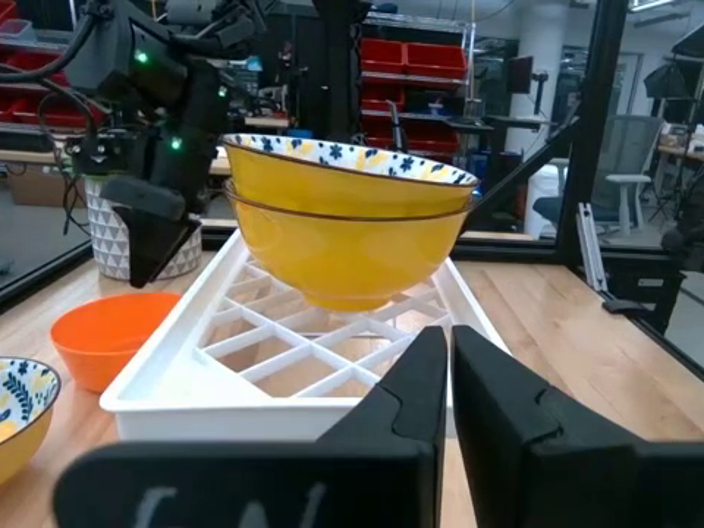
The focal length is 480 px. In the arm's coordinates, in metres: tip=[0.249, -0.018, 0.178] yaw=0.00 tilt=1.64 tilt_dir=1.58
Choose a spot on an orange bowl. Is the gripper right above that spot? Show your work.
Orange bowl: pixel (104, 329)
Where the gripper would land: below the picture
Gap right in the picture: about -0.278 m
Gap up in the picture: about 0.296 m
Picture right, in the arm's axes = (cos(yaw), sin(yaw)) = (cos(0.00), sin(0.00)) = (1.000, 0.000)
Picture up, in the arm's axes = (-sin(yaw), cos(yaw)) = (0.000, 1.000)
Move = gap right * picture right + gap up * picture up = -0.278 * (1.000, 0.000) + 0.296 * (0.000, 1.000) = (-0.278, 0.296) m
New position = tip + move = (0.249, -0.018) + (-0.278, 0.296) = (-0.029, 0.278) m
Distance to move = sqrt((-0.278)^2 + 0.296^2) = 0.406 m
Lined up (within 0.02 m)? 0.406 >= 0.02, so no
